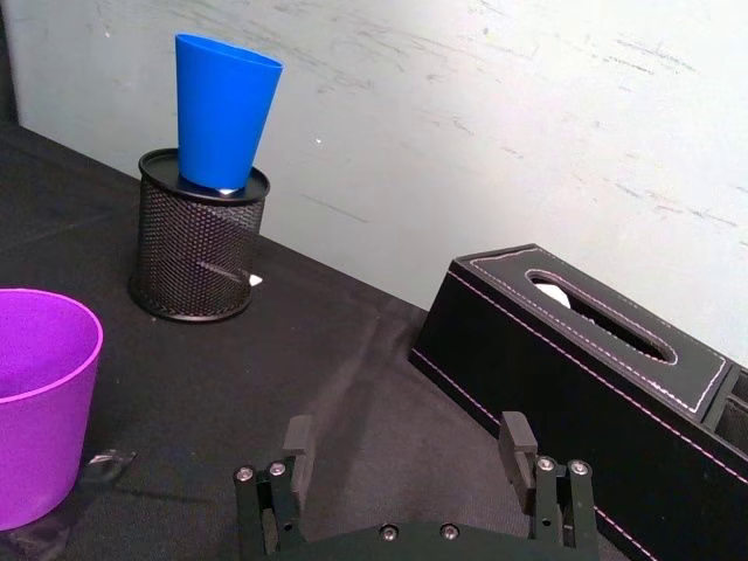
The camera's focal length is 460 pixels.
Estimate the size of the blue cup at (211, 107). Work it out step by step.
Real size ≈ 9.2 cm
Edge pixels: (189, 179), (231, 45)
Size in the image = √((231 − 189)² + (179 − 45)²) = 140 px
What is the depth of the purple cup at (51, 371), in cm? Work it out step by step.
Real size ≈ 9.0 cm
Edge pixels: (51, 293), (51, 510)
Size in the image = 510 − 293 = 217 px
Distance from the camera = focal length × real size ÷ size in the image = 460 × 9.0 ÷ 217 = 19.1 cm
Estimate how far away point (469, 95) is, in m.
0.60
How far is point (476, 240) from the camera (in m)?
0.67
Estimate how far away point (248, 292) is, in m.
0.36
